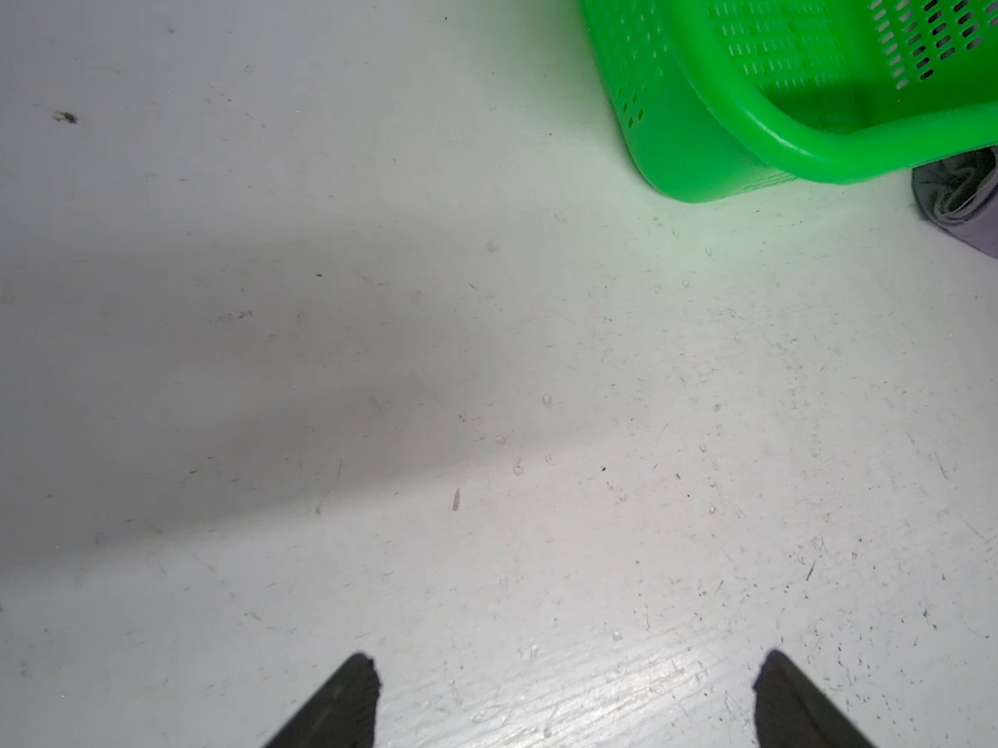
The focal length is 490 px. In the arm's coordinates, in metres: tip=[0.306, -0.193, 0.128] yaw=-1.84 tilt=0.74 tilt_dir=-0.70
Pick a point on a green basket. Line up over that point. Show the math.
Green basket: at (778, 72)
Spot straight below the gripper: (463, 581)
Gap right in the picture: about 0.177 m
Gap up in the picture: about 0.266 m
Picture right, in the arm's axes = (cos(yaw), sin(yaw)) = (cos(-1.84), sin(-1.84)) = (-0.266, -0.964)
Picture up, in the arm's axes = (-sin(yaw), cos(yaw)) = (0.964, -0.266)
Move = gap right * picture right + gap up * picture up = 0.177 * (-0.266, -0.964) + 0.266 * (0.964, -0.266) = (0.209, -0.241) m
Target = tip + move = (0.306, -0.193) + (0.209, -0.241) = (0.515, -0.434) m
Distance to move = sqrt(0.209^2 + (-0.241)^2) = 0.319 m
Lined up before the move (within 0.02 m)? 0.319 >= 0.02, so no
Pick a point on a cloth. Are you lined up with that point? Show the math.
Cloth: at (978, 197)
Spot straight below the gripper: (463, 581)
Gap right in the picture: about 0.312 m
Gap up in the picture: about 0.204 m
Picture right, in the arm's axes = (cos(yaw), sin(yaw)) = (cos(-1.84), sin(-1.84)) = (-0.266, -0.964)
Picture up, in the arm's axes = (-sin(yaw), cos(yaw)) = (0.964, -0.266)
Move = gap right * picture right + gap up * picture up = 0.312 * (-0.266, -0.964) + 0.204 * (0.964, -0.266) = (0.114, -0.355) m
Target = tip + move = (0.306, -0.193) + (0.114, -0.355) = (0.420, -0.548) m
Distance to move = sqrt(0.114^2 + (-0.355)^2) = 0.373 m
Lined up (within 0.02 m)? 0.373 >= 0.02, so no
